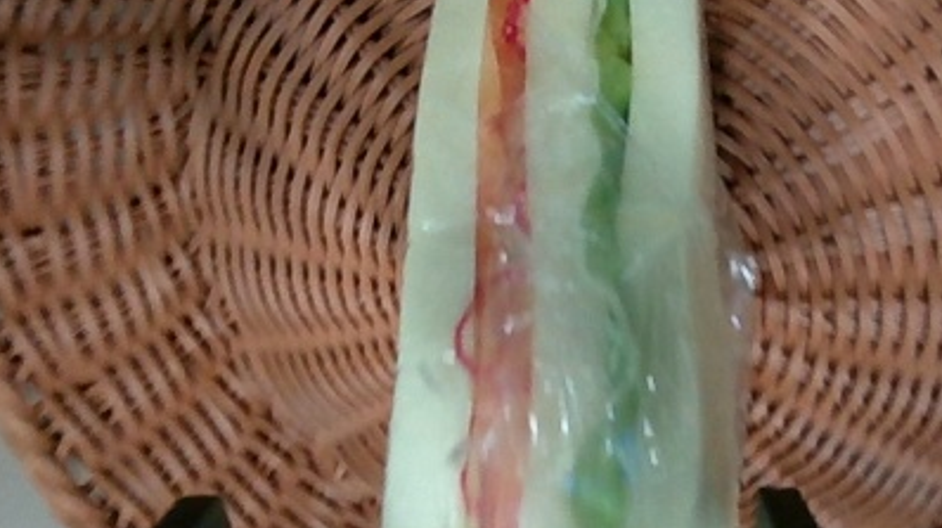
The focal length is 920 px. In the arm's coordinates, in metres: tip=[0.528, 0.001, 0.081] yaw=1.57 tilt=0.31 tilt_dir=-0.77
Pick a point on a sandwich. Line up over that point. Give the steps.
Sandwich: at (555, 410)
Spot straight below the gripper: (539, 500)
Offset right in the picture ~ 0.008 m
Offset up in the picture ~ 0.030 m
Picture right, in the arm's axes = (cos(yaw), sin(yaw)) = (cos(1.57), sin(1.57)) = (0.001, 1.000)
Picture up, in the arm's axes = (-sin(yaw), cos(yaw)) = (-1.000, 0.001)
Move = offset right * picture right + offset up * picture up = 0.008 * (0.001, 1.000) + 0.030 * (-1.000, 0.001) = (-0.030, 0.008) m
New position = tip + move = (0.528, 0.001) + (-0.030, 0.008) = (0.498, 0.009) m
Distance to move = sqrt((-0.030)**2 + 0.008**2) = 0.031 m
Lined up already (within 0.02 m)? 0.031 >= 0.02, so no
